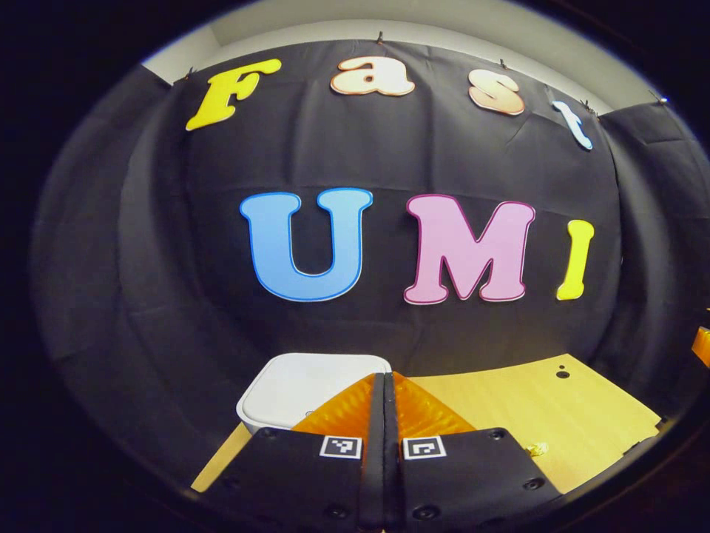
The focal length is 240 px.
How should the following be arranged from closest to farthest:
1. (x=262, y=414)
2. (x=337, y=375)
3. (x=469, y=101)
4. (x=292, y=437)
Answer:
(x=292, y=437), (x=262, y=414), (x=337, y=375), (x=469, y=101)

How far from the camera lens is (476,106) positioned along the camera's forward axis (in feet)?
1.525

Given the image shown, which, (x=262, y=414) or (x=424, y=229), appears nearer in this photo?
(x=262, y=414)

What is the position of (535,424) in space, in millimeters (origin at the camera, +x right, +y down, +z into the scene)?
(452, 469, 339)

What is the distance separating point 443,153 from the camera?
508mm

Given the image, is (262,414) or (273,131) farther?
(273,131)

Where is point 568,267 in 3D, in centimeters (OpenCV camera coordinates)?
(67.2, -0.3, 52.7)

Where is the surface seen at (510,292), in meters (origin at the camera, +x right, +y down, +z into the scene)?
(0.439, 0.083, 0.563)

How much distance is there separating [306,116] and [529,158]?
63.8 centimetres

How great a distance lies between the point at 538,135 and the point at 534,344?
2.633 ft

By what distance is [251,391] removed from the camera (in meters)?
0.272

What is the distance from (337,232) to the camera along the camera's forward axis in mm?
573

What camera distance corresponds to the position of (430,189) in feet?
1.741

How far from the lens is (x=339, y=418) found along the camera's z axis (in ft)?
0.281

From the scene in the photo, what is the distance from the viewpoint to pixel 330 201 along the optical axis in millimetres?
555

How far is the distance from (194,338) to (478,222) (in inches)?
38.01

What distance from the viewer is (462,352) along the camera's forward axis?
2.108 ft

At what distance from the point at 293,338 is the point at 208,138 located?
749 mm

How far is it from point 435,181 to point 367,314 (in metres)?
0.429

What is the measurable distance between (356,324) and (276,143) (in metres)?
0.598

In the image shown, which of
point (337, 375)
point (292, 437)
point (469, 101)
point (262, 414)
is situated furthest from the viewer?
point (469, 101)

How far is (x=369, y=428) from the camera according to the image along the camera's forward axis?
7.5 centimetres
